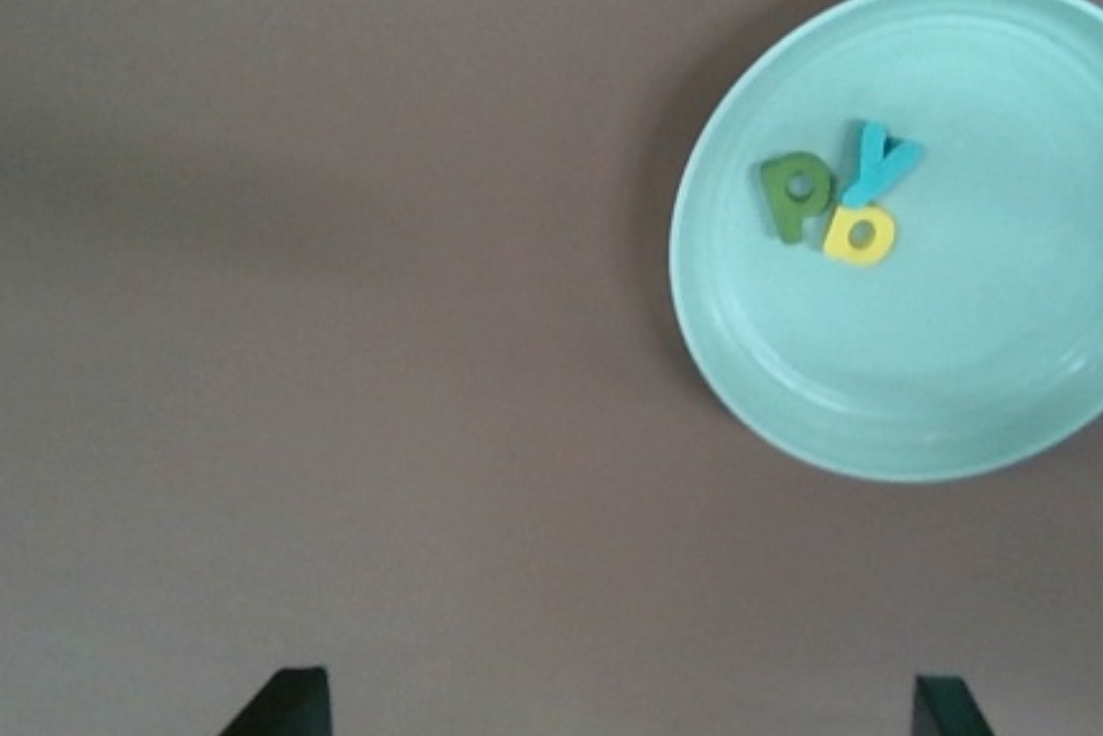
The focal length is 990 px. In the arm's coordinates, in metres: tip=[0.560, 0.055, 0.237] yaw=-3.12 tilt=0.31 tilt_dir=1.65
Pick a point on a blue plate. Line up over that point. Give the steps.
Blue plate: at (1042, 228)
Spot straight below the gripper: (647, 230)
Error right in the picture ≈ 0.153 m
Error up in the picture ≈ 0.000 m
Picture right, in the arm's axes = (cos(yaw), sin(yaw)) = (cos(-3.12), sin(-3.12)) = (-1.000, -0.022)
Picture up, in the arm's axes = (-sin(yaw), cos(yaw)) = (0.022, -1.000)
Move = error right × picture right + error up × picture up = 0.153 × (-1.000, -0.022) + 0.000 × (0.022, -1.000) = (-0.153, -0.003) m
Target = tip + move = (0.560, 0.055) + (-0.153, -0.003) = (0.407, 0.052) m
Distance to move = √((-0.153)² + (-0.003)²) = 0.153 m
Already lined up (within 0.02 m)? 0.153 ≥ 0.02, so no
